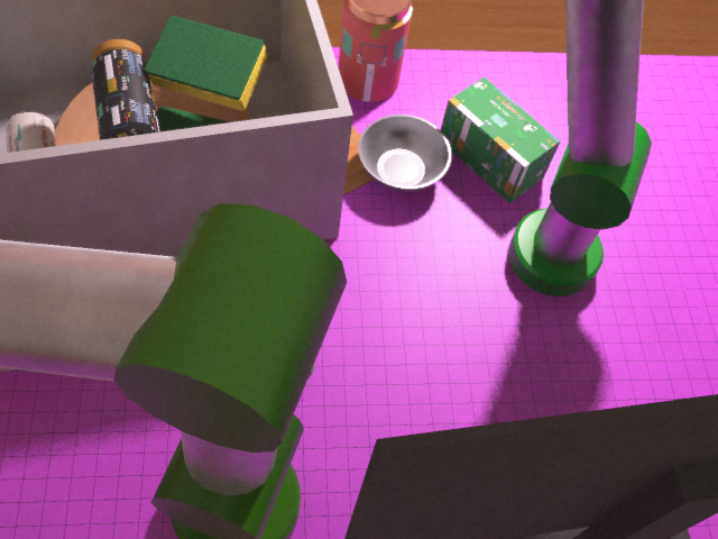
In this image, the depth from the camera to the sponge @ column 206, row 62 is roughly 0.875 m.
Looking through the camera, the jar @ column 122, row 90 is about 0.851 m away.
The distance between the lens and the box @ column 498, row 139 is 0.984 m.
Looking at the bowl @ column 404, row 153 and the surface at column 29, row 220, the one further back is the bowl @ column 404, row 153.
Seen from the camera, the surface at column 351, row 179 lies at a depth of 1.028 m.
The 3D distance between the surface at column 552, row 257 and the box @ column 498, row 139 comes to 0.158 m.
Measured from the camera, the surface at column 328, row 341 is 0.914 m away.
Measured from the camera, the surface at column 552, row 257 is 0.940 m away.
